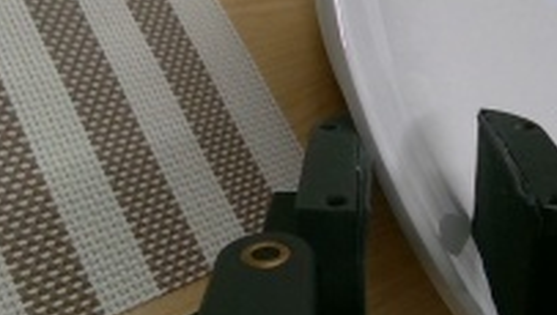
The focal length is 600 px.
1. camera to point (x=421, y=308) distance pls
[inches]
About 6.0 in
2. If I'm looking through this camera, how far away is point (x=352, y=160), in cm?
About 8.5 cm
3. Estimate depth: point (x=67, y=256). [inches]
About 4.8 in
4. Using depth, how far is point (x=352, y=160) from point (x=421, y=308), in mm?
About 83 mm
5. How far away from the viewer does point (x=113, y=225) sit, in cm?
About 12.9 cm
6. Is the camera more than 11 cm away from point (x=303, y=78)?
Yes
